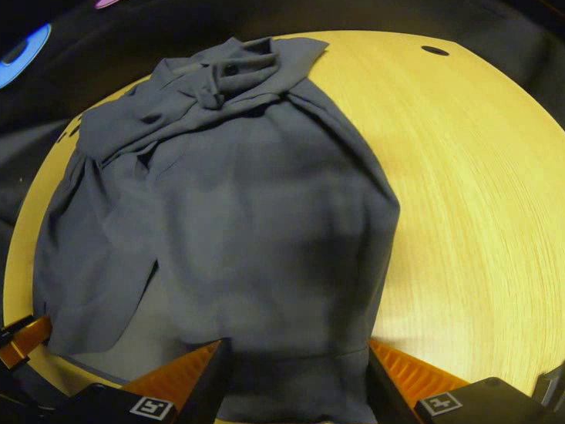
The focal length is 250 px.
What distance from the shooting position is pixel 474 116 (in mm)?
197

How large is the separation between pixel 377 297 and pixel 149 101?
463 millimetres

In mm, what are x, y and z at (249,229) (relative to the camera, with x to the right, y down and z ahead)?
(-24, 14, 176)

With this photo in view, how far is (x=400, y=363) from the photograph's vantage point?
9.2 cm

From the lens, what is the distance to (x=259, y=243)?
169mm

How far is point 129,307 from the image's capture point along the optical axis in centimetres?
16.3

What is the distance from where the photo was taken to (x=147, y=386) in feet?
0.232

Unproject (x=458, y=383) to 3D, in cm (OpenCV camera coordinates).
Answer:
(7.8, 8.1, 6.0)

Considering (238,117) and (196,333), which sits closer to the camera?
(196,333)

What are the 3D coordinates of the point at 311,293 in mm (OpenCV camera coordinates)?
(18, 57, 144)

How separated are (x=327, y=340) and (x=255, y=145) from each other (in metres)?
0.190

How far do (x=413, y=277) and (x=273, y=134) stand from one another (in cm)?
18.2

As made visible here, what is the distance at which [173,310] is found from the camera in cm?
15.2

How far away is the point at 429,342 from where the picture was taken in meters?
0.115

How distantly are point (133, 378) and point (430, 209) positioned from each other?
281 millimetres

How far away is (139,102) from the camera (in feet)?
1.171

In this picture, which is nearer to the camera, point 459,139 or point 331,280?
point 331,280

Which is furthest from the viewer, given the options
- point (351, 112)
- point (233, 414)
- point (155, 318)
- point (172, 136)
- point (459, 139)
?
point (172, 136)

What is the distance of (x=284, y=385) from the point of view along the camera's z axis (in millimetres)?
115

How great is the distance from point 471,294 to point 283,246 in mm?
139

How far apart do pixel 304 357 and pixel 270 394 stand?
3.7 centimetres

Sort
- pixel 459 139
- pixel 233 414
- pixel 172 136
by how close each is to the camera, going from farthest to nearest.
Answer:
pixel 172 136 > pixel 459 139 > pixel 233 414

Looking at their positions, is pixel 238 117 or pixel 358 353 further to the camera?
pixel 238 117
